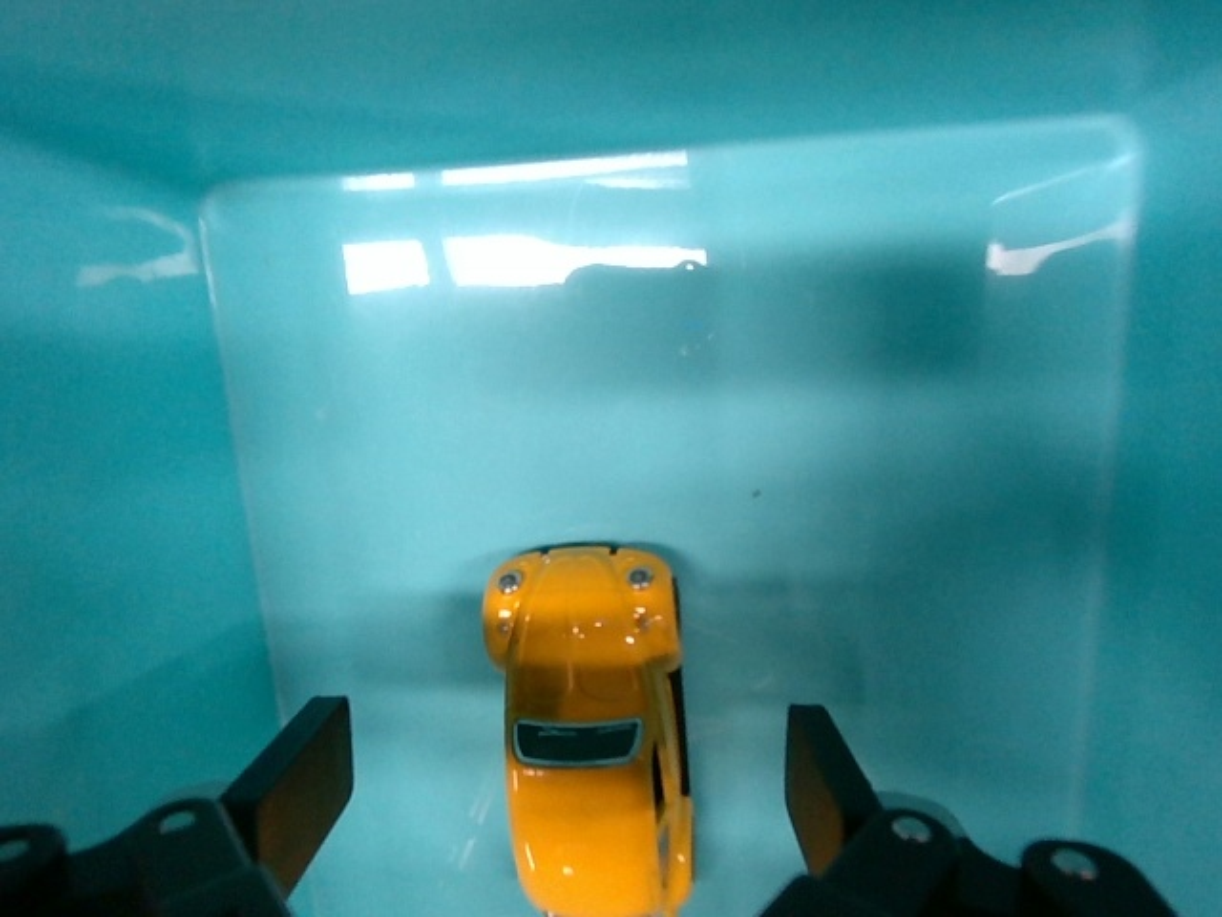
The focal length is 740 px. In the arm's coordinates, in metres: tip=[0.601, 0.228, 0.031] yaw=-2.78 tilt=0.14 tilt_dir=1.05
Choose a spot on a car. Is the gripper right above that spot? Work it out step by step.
Car: at (587, 747)
Spot straight below the gripper: (570, 746)
Offset right in the picture ≈ 0.004 m
Offset up in the picture ≈ 0.001 m
Picture right, in the arm's axes = (cos(yaw), sin(yaw)) = (cos(-2.78), sin(-2.78)) = (-0.935, -0.354)
Picture up, in the arm's axes = (-sin(yaw), cos(yaw)) = (0.354, -0.935)
Move = offset right × picture right + offset up × picture up = 0.004 × (-0.935, -0.354) + 0.001 × (0.354, -0.935) = (-0.003, -0.002) m
Goal = tip + move = (0.601, 0.228) + (-0.003, -0.002) = (0.598, 0.226) m
Distance to move = √((-0.003)² + (-0.002)²) = 0.004 m
Lined up (within 0.02 m)? 0.004 < 0.02, so yes
